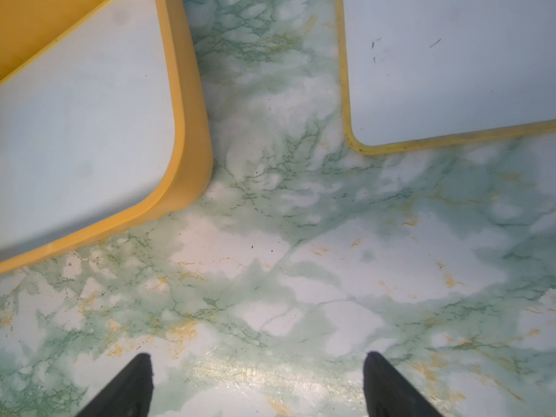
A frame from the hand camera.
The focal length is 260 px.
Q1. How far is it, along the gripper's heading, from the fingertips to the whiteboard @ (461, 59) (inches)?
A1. Around 5.7 inches.

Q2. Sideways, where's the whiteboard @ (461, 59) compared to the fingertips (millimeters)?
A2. 143 millimeters right.

